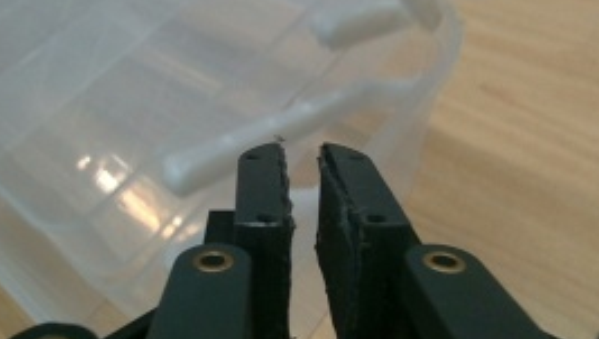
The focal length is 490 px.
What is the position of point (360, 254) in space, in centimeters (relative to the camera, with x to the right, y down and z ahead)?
(0.9, 1.3, 7.9)

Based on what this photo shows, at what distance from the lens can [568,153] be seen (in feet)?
0.91

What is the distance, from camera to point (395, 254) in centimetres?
7.9

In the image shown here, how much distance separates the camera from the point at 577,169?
0.894 ft

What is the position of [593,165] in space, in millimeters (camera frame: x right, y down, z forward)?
(156, -3, 274)

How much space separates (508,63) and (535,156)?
75 millimetres

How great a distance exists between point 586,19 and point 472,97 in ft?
0.37

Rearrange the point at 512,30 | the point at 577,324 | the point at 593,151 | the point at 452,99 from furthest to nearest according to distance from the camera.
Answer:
the point at 512,30, the point at 452,99, the point at 593,151, the point at 577,324

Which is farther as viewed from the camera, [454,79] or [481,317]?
[454,79]

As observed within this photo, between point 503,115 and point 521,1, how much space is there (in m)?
0.12

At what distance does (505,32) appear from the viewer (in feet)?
1.12

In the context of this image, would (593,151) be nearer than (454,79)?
Yes

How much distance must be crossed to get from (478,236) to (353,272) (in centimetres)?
19.1

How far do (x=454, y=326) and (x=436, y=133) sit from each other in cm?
24.5

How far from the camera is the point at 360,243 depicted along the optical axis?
3.09 inches

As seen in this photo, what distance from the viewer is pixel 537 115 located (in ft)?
0.97

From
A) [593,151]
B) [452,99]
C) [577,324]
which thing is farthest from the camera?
[452,99]

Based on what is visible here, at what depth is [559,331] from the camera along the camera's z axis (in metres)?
0.22

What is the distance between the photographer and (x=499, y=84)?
313mm

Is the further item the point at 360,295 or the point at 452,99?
the point at 452,99

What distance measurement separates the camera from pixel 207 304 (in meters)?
0.06

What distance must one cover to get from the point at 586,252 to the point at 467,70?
0.433 feet

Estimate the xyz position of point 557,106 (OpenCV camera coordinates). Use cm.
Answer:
(15.1, -3.7, 29.9)
